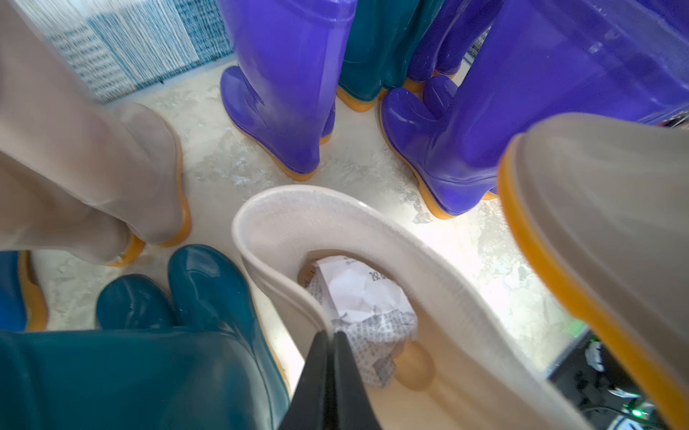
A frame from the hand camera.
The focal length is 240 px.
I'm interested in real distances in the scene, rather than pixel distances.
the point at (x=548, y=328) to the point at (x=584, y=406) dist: 3.5 in
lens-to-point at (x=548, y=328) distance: 14.0 in
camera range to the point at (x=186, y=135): 16.6 in
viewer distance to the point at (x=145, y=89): 18.0 in
